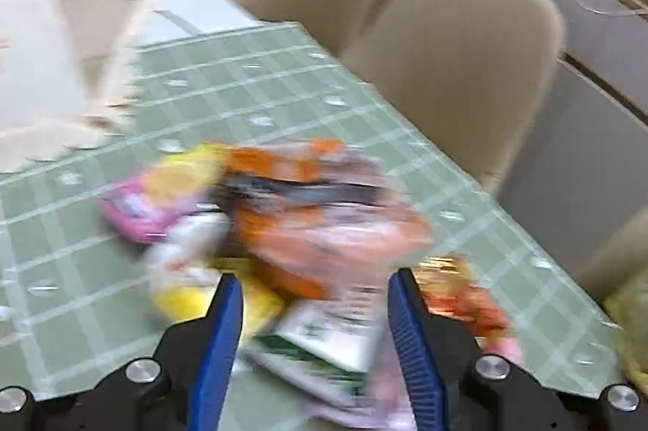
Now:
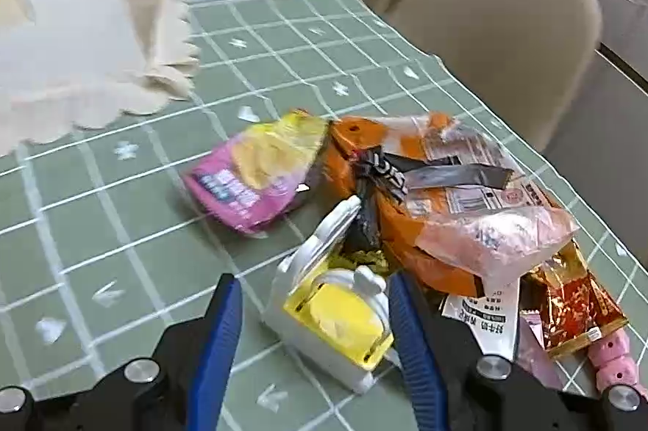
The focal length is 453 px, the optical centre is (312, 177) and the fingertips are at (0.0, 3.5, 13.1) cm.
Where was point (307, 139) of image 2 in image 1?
[213, 166]
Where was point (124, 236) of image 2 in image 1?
[64, 245]
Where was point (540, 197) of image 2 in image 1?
[407, 213]
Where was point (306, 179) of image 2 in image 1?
[206, 200]
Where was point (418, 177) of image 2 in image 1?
[292, 196]
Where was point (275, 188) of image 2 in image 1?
[180, 207]
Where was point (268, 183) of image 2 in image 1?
[175, 203]
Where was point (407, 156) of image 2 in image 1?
[290, 179]
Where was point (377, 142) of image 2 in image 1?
[268, 167]
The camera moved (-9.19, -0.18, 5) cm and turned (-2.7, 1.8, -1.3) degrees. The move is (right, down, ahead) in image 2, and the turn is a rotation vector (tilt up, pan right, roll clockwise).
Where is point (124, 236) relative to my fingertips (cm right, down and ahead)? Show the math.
Same point in image 1: (64, 245)
Lens distortion: too large to triangulate
Depth by eye ≈ 25.4 cm
Right of the camera ≈ -11.3 cm
Down from the camera ≈ 3.5 cm
Offset = (right, down, depth) − fingertips = (-11.3, 3.5, 25.4) − (0.0, 3.5, 13.1) = (-11.3, 0.0, 12.3) cm
If I closed now, would that point be between the fingertips? no
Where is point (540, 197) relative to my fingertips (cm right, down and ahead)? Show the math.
Same point in image 1: (407, 213)
Lens distortion: too large to triangulate
Depth by eye ≈ 26.9 cm
Right of the camera ≈ 15.0 cm
Down from the camera ≈ 1.4 cm
Offset = (right, down, depth) − fingertips = (15.0, 1.4, 26.9) − (0.0, 3.5, 13.1) = (15.0, -2.1, 13.8) cm
If I closed now, would that point be between the fingertips? no
